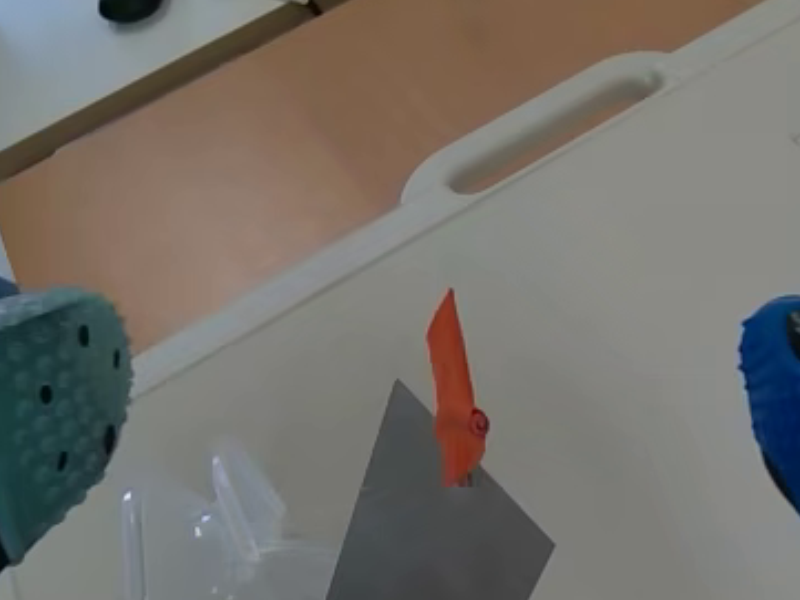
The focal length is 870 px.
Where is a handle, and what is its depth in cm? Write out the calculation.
Pixel: (623, 78)
Opposite edges: (402, 198), (666, 57)
Size in the image = sqrt((666 - 402)^2 + (198 - 57)^2) = 299 px
Real size: about 12.7 cm
Distance from the camera = focal length * real size / size in the image = 870 * 12.7 / 299 = 37.0 cm
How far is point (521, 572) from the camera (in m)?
0.140
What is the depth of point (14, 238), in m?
0.699
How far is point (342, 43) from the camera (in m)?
0.768
